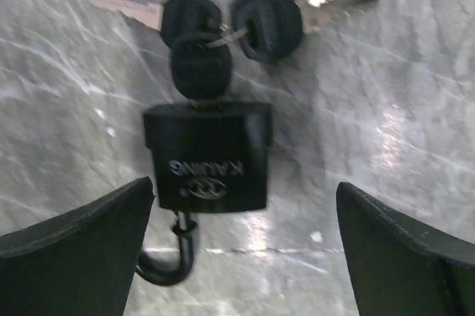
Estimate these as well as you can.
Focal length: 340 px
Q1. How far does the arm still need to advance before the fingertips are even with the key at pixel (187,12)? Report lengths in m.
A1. 0.059 metres

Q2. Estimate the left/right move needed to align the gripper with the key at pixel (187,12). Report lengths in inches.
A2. 1.0 inches to the left

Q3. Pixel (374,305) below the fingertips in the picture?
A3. yes

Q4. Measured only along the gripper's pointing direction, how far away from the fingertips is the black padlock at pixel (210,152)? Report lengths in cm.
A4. 0.7 centimetres

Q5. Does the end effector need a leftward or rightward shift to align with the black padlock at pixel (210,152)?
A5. left

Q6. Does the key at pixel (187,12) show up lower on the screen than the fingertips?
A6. no

